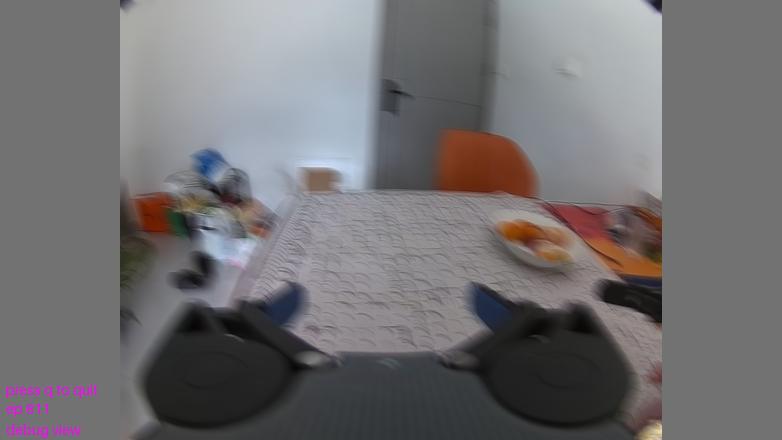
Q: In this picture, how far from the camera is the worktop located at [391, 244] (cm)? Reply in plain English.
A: That's 43.1 cm.
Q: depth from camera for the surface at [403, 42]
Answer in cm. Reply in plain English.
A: I'd estimate 143.1 cm.
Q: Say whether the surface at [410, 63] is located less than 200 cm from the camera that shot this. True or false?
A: True.
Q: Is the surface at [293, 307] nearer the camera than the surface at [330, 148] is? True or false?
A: True.
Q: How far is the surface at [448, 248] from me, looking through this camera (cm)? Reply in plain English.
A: The depth is 44.0 cm.
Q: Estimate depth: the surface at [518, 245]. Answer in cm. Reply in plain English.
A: It's 45.2 cm away.
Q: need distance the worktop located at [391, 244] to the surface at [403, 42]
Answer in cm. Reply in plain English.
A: Somewhere around 166.0 cm.
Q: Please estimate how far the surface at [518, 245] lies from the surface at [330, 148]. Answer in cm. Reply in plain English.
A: Roughly 157.3 cm in a straight line.
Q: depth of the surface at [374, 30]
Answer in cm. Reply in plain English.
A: It's 137.1 cm away.
